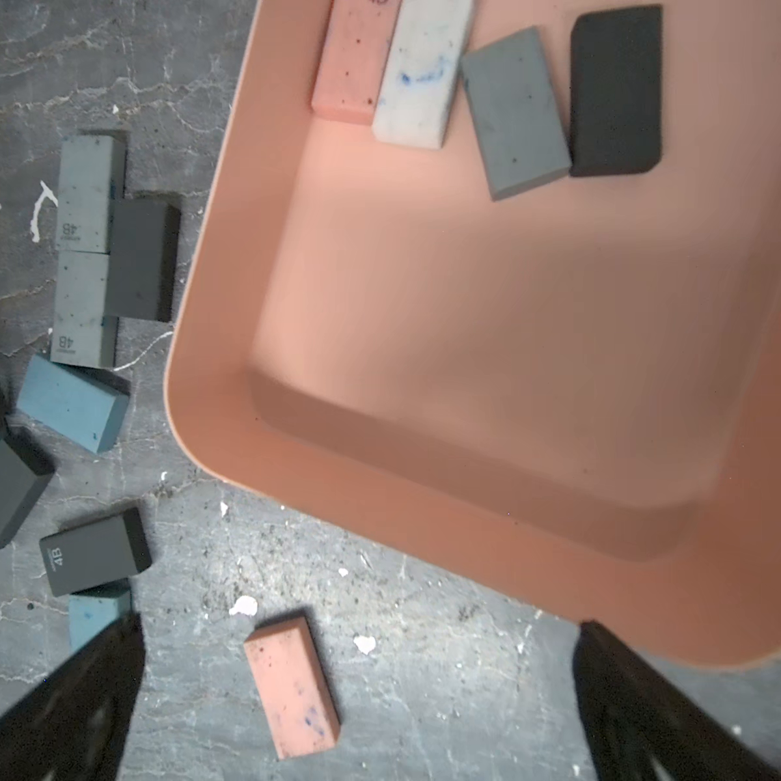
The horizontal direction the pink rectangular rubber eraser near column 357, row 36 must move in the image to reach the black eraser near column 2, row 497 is left.
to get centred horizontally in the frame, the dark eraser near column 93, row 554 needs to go right.
